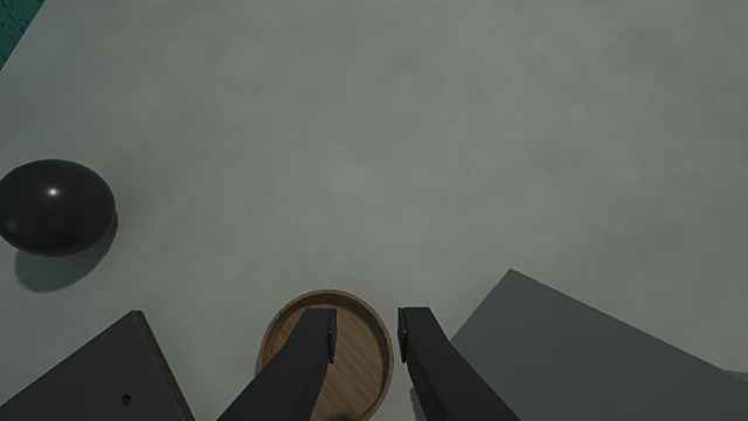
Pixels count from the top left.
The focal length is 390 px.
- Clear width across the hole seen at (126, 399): 6 mm
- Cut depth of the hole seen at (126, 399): 6 mm
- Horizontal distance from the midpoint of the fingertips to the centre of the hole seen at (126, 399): 148 mm
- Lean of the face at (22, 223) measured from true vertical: 53°
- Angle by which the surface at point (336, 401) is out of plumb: 90°
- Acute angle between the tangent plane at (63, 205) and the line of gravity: 38°
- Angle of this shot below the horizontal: 71°
